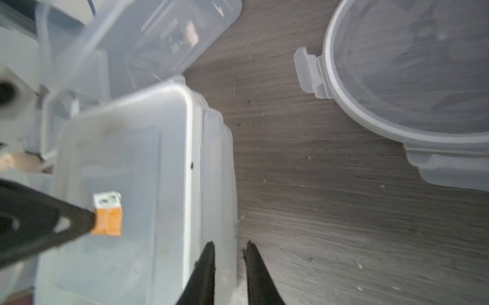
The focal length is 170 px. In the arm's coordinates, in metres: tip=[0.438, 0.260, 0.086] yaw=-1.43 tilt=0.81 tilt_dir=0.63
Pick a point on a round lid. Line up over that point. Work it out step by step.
Round lid: at (407, 66)
Where the gripper would land: (273, 230)
Gap right in the image ≈ 0.111 m
Gap up in the image ≈ 0.121 m
Image right, in the arm's axes = (cos(yaw), sin(yaw)) = (cos(-1.43), sin(-1.43)) = (0.140, -0.990)
Image up, in the arm's axes = (-sin(yaw), cos(yaw)) = (0.990, 0.140)
Move = gap right · image right + gap up · image up = 0.111 · (0.140, -0.990) + 0.121 · (0.990, 0.140) = (0.135, -0.093) m
New position = tip + move = (0.438, 0.260) + (0.135, -0.093) = (0.573, 0.167) m
Length of the move = √(0.135² + (-0.093)²) = 0.164 m
Lined up before the move (within 0.02 m)? 0.164 ≥ 0.02, so no
